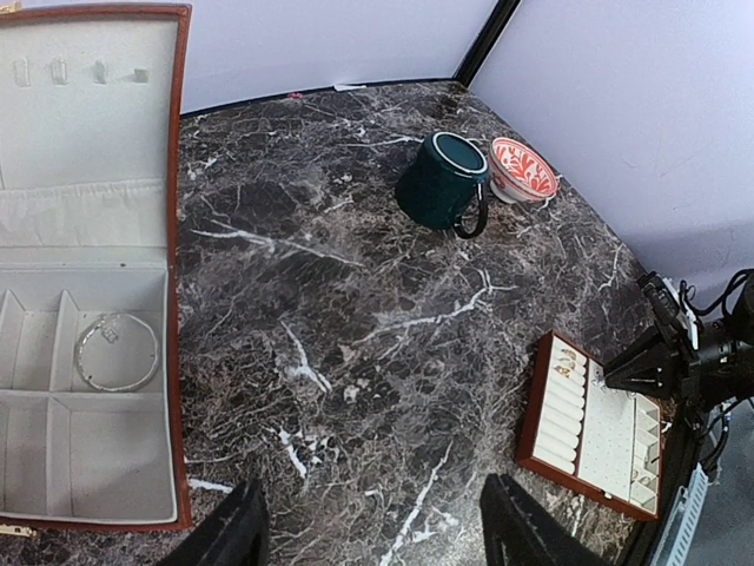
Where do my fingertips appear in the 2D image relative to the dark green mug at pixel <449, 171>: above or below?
In the 2D image, the fingertips are below the dark green mug at pixel <449, 171>.
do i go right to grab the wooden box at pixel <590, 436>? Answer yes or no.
Yes
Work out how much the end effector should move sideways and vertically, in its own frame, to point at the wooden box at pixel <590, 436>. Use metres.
It's 0.225 m to the right and 0.197 m down.
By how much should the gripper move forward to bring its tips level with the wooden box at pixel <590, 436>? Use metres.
0.196 m more.
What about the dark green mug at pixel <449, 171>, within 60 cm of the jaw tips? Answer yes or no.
Yes
